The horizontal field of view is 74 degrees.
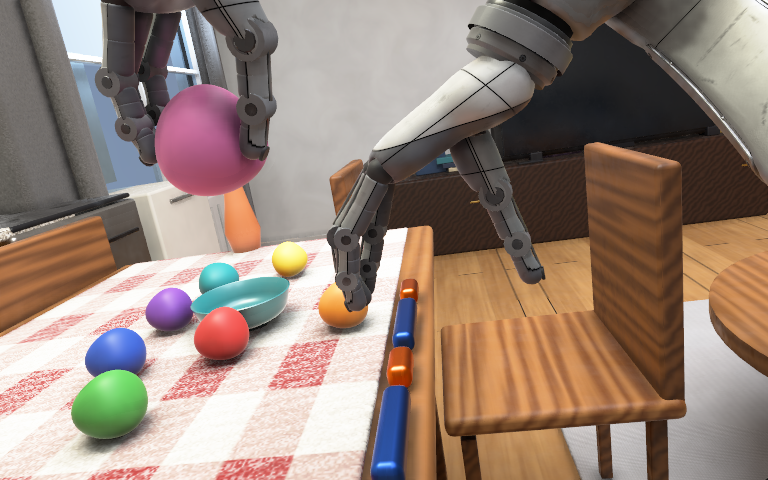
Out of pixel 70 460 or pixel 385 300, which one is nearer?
pixel 70 460

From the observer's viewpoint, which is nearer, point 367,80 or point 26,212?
point 26,212

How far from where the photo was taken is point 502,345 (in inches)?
45.86

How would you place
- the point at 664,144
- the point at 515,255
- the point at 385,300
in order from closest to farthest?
the point at 515,255 → the point at 385,300 → the point at 664,144

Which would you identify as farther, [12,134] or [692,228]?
[692,228]

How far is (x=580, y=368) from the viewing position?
102.2 cm

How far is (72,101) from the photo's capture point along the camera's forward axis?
2.14m

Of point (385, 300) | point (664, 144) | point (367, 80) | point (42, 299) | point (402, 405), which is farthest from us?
point (367, 80)

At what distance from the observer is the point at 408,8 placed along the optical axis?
389.8cm

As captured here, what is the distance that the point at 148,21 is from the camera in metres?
0.31

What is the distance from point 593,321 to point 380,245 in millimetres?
985

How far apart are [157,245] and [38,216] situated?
605mm

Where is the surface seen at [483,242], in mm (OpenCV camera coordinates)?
(680, 17, 3496)

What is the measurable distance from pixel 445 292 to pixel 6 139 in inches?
83.03

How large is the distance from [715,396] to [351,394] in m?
1.53

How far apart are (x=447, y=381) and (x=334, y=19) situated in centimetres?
356.8

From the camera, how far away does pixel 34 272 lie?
108.3 cm

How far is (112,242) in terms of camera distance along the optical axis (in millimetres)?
1940

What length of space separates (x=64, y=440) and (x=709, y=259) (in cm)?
301.2

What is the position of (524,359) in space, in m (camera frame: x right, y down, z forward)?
(0.299, 0.254, 1.090)

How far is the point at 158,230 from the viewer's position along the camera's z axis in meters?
2.27

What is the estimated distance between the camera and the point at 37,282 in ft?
3.57

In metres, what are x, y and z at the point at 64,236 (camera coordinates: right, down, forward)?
(-0.737, -0.008, 1.181)
